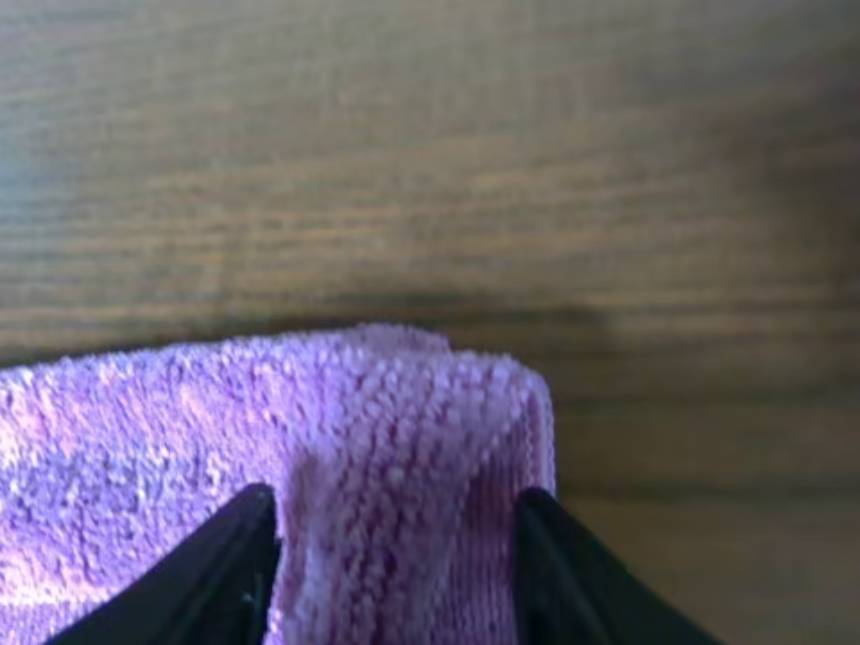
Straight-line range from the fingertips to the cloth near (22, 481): 8 cm.
